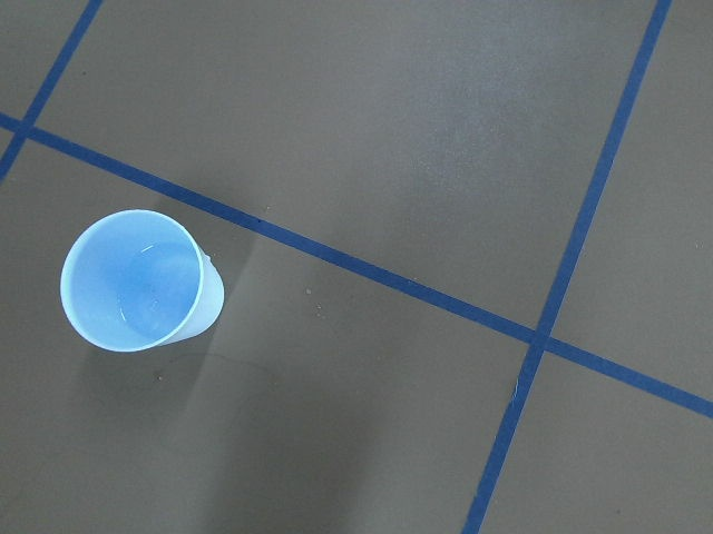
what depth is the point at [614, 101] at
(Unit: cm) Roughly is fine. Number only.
38
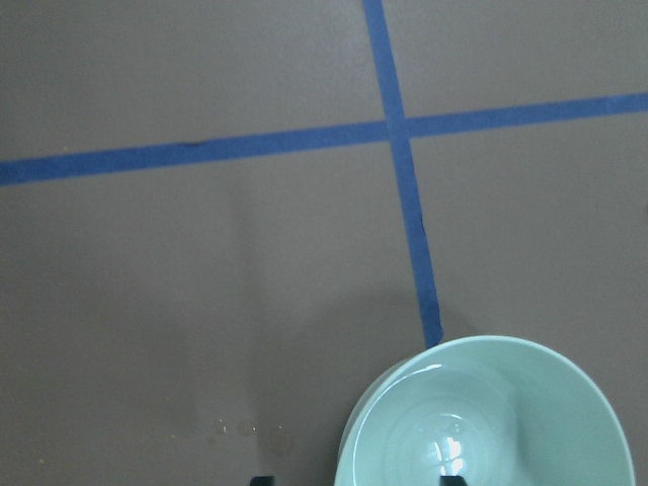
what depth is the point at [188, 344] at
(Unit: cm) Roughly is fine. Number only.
20
